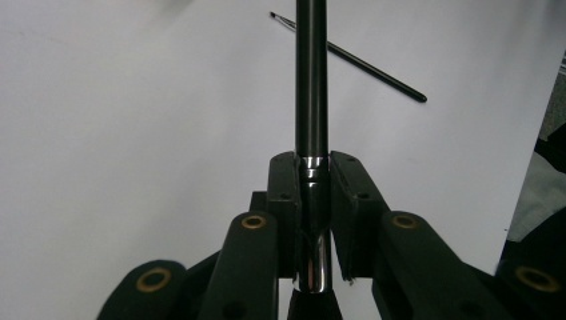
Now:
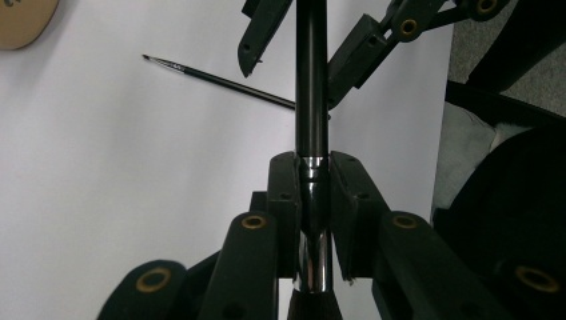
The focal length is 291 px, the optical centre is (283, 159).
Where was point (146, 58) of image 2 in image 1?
[272, 15]
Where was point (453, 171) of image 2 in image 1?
[528, 210]
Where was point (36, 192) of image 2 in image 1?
[152, 96]
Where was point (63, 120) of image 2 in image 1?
[190, 47]
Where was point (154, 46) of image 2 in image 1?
[281, 4]
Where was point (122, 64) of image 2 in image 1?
[250, 16]
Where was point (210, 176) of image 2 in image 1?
hidden
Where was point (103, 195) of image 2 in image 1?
[206, 113]
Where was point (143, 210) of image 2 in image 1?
[237, 134]
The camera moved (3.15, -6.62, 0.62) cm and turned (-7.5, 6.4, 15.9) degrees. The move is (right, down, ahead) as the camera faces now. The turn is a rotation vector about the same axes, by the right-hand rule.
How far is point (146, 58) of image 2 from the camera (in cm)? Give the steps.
Match in image 1: (272, 15)
Lens distortion: small
With the camera's turn undone = (272, 15) rotated by (7.5, -6.4, -15.9) degrees = (189, -25)
Parallax in y = -25 - 58 = -83 px
Pixels from centre = -25 - 159 = -184 px
Depth = (focal length * move down - pixels from centre * move ahead) / parallax = (291 * (-6.62) - (-184) * 0.62) / (-83) = (-1926.42 - (-114.08)) / (-83) = -1812.34 / (-83) = 21.8 cm
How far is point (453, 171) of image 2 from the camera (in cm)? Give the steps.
Match in image 1: (528, 210)
Lens distortion: small
With the camera's turn undone = (528, 210) rotated by (7.5, -6.4, -15.9) degrees = (477, 110)
Parallax in y = 110 - 171 = -61 px
Pixels from centre = 110 - 159 = -49 px
Depth = (focal length * move down - pixels from centre * move ahead) / parallax = (291 * (-6.62) - (-49) * 0.62) / (-61) = (-1926.42 - (-30.38)) / (-61) = -1896.04 / (-61) = 31.1 cm
